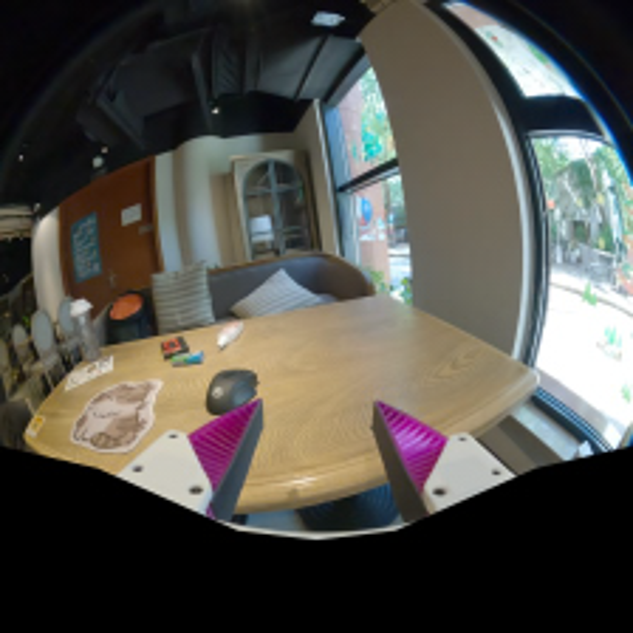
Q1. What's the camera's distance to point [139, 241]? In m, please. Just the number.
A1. 2.46

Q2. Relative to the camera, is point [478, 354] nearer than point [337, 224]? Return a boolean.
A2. true

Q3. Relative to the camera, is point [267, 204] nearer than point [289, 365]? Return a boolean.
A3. false

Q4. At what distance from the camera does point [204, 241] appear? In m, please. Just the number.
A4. 2.61

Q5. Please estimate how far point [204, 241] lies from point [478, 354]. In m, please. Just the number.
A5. 2.91

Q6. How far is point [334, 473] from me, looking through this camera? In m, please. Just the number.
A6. 0.24

